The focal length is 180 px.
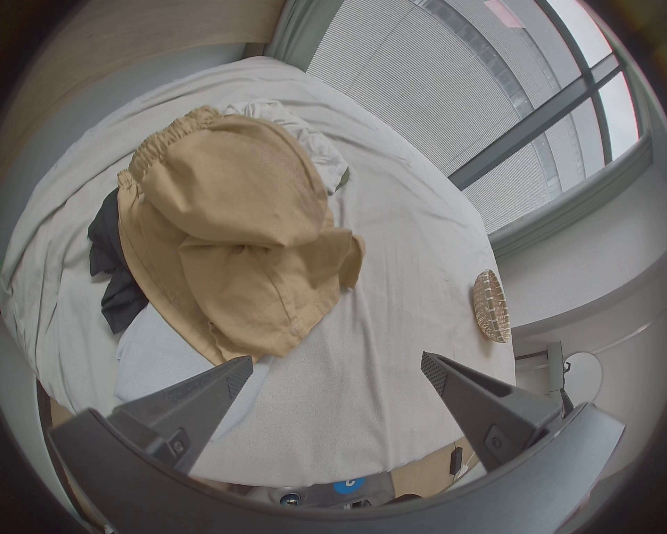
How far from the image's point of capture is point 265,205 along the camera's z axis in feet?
0.404

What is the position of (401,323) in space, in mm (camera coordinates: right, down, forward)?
(136, 112, 335)

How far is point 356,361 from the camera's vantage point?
0.258 metres

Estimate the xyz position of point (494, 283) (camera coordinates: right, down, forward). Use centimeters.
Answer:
(67.2, 6.8, 59.0)

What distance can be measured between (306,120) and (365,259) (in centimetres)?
44.9

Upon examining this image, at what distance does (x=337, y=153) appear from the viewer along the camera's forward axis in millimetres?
398

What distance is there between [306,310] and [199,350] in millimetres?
132

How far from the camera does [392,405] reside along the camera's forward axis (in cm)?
25.6

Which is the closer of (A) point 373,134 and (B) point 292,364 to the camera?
(B) point 292,364

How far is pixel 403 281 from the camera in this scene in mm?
381

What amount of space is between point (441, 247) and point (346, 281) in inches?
16.91

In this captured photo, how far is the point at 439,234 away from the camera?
56.6 cm

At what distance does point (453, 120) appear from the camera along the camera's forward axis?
841 mm

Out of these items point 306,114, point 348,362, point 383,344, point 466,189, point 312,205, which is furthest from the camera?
point 466,189

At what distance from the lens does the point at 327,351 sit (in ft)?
0.796

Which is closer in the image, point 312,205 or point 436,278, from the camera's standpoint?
point 312,205

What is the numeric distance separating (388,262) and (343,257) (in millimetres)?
166

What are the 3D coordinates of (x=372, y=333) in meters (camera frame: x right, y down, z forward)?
(0.069, 0.113, 0.292)

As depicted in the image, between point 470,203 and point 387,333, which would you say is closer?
point 387,333

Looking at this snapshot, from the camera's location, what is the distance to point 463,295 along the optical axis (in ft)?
1.662

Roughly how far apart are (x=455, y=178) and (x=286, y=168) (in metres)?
1.575

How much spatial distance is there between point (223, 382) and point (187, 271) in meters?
0.134

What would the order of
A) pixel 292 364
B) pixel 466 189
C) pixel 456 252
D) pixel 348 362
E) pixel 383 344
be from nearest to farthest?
pixel 292 364 < pixel 348 362 < pixel 383 344 < pixel 456 252 < pixel 466 189
